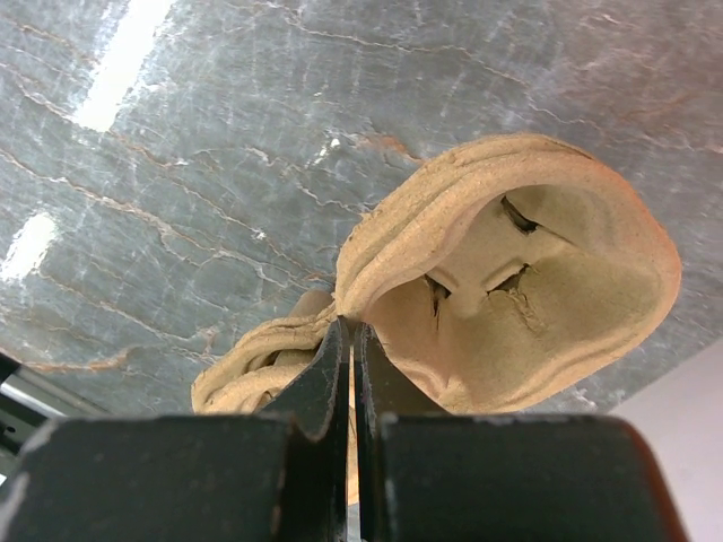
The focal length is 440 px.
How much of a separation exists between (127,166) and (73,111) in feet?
0.116

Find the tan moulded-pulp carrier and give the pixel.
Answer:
(510, 282)

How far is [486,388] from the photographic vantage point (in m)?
0.179

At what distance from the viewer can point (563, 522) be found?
0.096 feet

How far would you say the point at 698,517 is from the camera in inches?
10.17

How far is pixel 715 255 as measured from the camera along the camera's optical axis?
247 millimetres

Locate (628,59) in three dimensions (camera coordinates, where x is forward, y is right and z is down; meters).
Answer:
(0.203, 0.125, -0.099)

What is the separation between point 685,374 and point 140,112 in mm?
361

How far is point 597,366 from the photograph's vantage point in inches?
6.57

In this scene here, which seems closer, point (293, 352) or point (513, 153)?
point (513, 153)

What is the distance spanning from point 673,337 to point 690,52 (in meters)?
0.164

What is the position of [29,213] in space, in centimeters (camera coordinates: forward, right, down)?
(25.1, -19.0, -3.3)

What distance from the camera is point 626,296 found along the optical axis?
0.502ft

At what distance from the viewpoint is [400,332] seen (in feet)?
0.547

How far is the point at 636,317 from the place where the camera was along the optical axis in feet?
0.504

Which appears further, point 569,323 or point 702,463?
point 702,463

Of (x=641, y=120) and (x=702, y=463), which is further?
(x=702, y=463)

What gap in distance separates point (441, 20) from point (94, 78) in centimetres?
17.0
